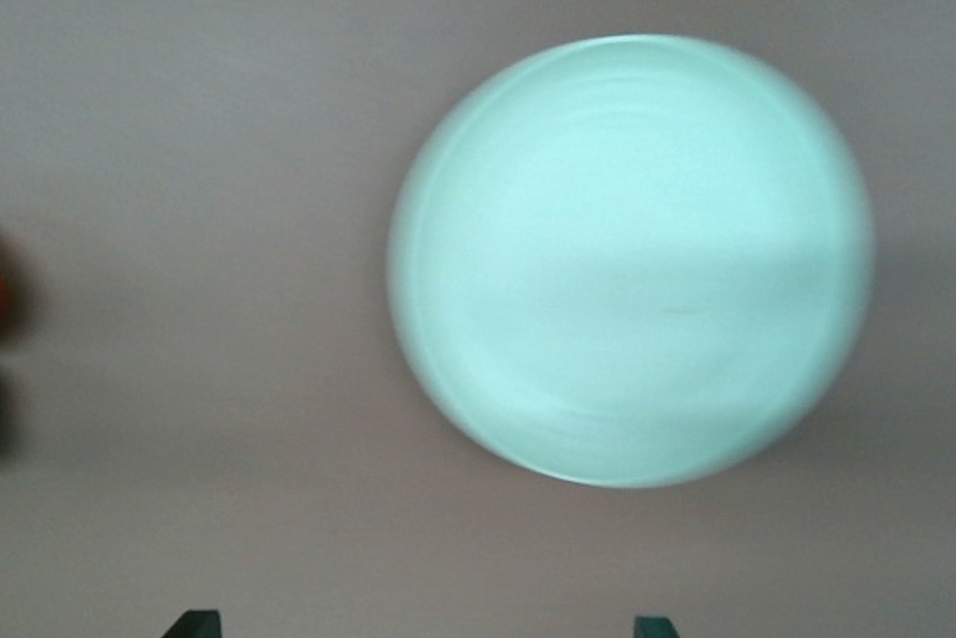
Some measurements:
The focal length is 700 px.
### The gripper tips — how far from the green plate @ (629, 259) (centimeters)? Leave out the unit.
25.3

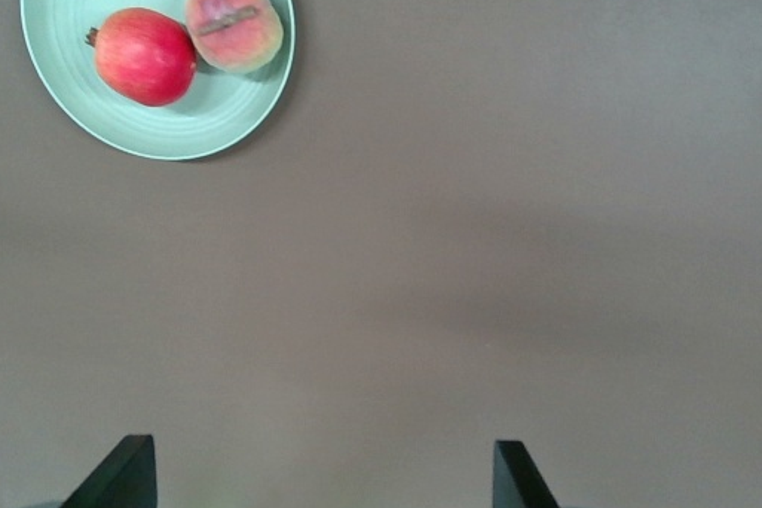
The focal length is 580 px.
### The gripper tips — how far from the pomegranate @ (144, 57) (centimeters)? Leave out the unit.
37.6

